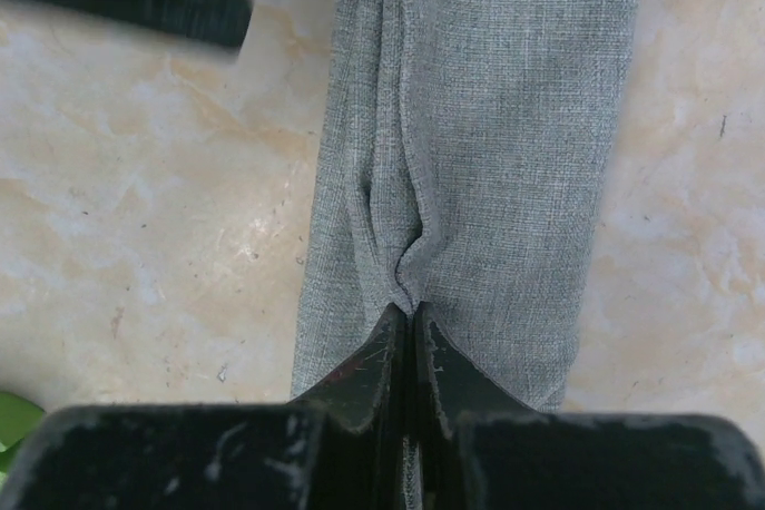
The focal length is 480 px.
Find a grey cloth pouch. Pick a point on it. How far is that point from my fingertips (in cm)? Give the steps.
Where the fingertips would meet: pixel (412, 312), depth ≈ 14.9 cm
Grey cloth pouch: pixel (479, 67), depth ≈ 14.8 cm
Ahead = object depth − fingertip depth = 14.8 − 14.9 = -0.1 cm
Right of the fingertips ≈ 2.1 cm
Down from the fingertips ≈ -7.6 cm
Distance = √(ahead² + right² + down²) = √((-0.1)² + 2.1² + (-7.6)²) = 7.9 cm
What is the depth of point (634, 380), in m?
0.179
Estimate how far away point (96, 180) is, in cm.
15.2
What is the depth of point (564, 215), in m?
0.156
